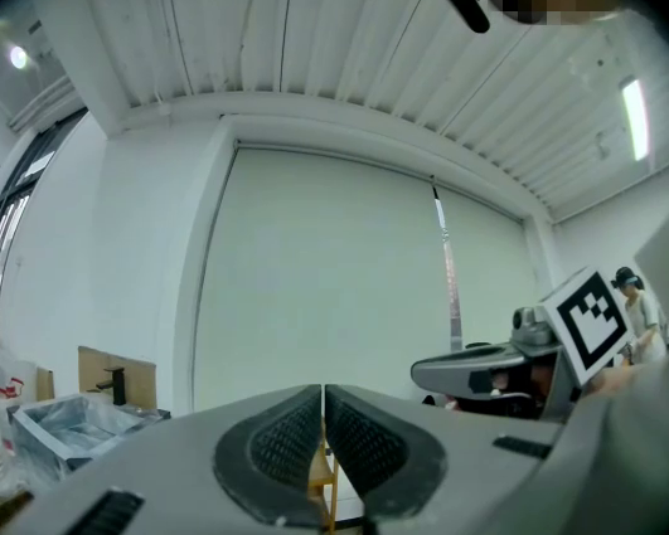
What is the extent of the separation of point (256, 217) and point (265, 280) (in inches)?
17.21

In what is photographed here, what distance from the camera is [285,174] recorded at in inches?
53.35

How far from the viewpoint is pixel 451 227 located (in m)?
1.660

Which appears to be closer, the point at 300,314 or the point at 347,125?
the point at 300,314

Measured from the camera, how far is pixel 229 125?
3.886ft

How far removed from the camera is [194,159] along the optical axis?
1016 mm

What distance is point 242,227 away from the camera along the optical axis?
1.119m

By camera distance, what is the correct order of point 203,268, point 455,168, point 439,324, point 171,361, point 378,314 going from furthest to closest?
point 455,168, point 439,324, point 378,314, point 203,268, point 171,361

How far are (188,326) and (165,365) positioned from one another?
23.0 centimetres

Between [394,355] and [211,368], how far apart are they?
1081 mm

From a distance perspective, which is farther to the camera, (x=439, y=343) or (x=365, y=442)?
(x=439, y=343)

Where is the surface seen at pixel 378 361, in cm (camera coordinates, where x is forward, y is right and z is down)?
(106.2, 27.7, 57.0)

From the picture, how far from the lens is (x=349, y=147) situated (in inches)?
59.99

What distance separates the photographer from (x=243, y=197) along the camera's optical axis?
3.937 feet

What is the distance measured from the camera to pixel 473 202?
6.393 ft

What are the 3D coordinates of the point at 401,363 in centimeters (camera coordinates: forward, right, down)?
(110.0, 43.8, 60.4)

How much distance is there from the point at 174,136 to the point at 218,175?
0.609 meters

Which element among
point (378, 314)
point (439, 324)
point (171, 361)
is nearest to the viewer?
point (171, 361)

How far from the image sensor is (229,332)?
885 millimetres

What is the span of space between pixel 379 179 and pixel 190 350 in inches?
72.77

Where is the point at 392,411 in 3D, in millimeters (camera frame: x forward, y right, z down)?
(70, 27, 64)

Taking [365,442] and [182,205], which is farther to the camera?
[182,205]

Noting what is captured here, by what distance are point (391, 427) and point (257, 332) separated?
1.014 metres
